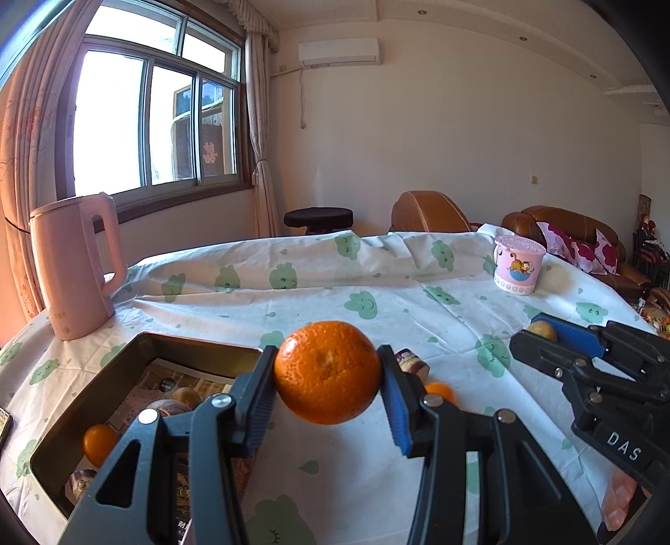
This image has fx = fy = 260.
What depth does the camera see the tin box located at (x=139, y=347) at (meters)?
0.20 meters
Can you tell how far point (x=546, y=246) is from the camera (meters)?
1.63 meters
Compute the norm of the vector from the tin box located at (x=139, y=347) to point (x=375, y=168). Answer in meters.
2.47 meters
Estimate how far from the lens point (x=415, y=167) is. Answer in meters.
2.17 meters
depth of point (x=265, y=284)
Answer in meters.
0.40 meters
Not the pixel distance, the real one: how far is point (x=480, y=284) from point (x=265, y=284) (meters)?
0.37 meters
